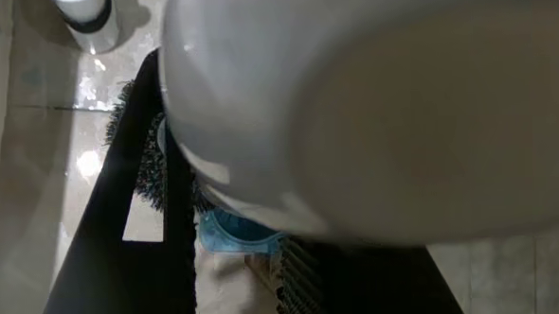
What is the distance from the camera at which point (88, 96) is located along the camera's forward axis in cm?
74.9

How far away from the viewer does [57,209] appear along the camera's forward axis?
735 millimetres

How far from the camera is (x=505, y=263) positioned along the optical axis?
0.825 m

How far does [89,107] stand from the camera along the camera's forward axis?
2.455ft

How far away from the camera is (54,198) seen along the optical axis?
73.6 centimetres

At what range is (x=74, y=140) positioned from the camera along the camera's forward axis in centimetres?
74.3

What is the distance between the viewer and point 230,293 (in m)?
0.778

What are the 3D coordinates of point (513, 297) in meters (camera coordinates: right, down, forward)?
(0.278, 0.168, 0.823)

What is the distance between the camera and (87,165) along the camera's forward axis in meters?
0.746

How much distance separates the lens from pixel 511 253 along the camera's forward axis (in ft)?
2.722
